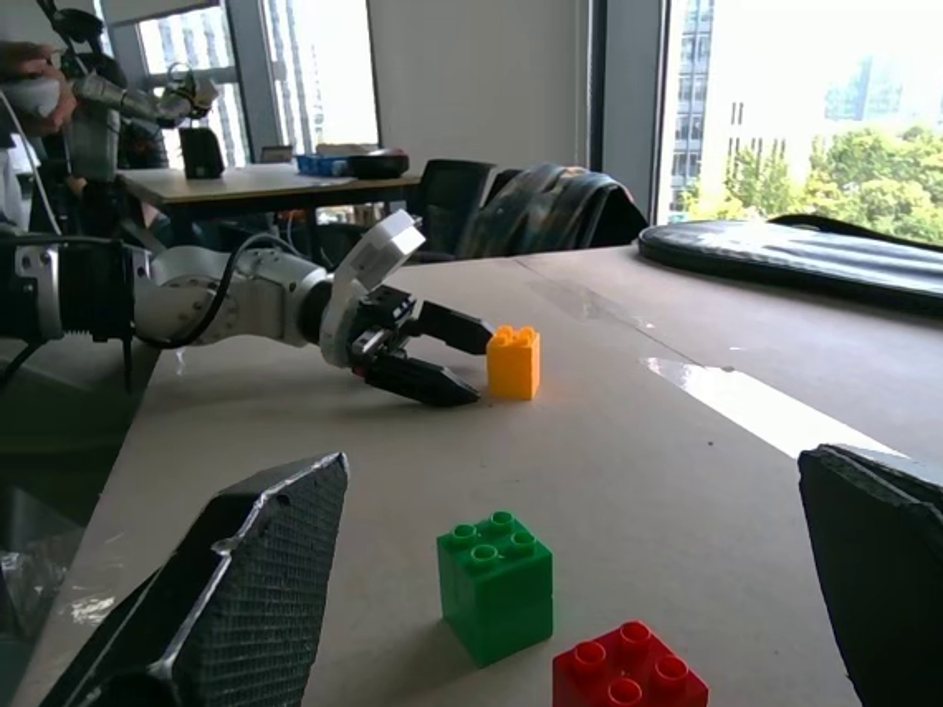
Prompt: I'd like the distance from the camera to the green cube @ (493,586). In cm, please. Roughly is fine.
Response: Looking through the camera, the green cube @ (493,586) is about 21 centimetres away.

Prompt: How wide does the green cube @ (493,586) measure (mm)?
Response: The green cube @ (493,586) is roughly 41 millimetres across.

